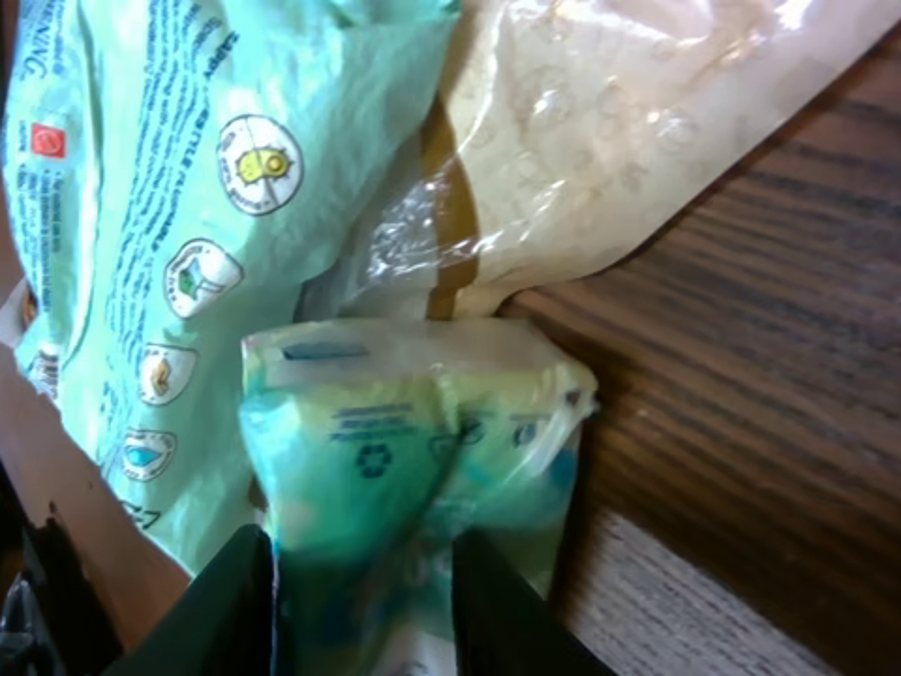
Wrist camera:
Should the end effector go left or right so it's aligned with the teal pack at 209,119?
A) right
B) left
B
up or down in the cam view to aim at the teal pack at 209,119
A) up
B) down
A
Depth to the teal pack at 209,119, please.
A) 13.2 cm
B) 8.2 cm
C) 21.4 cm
B
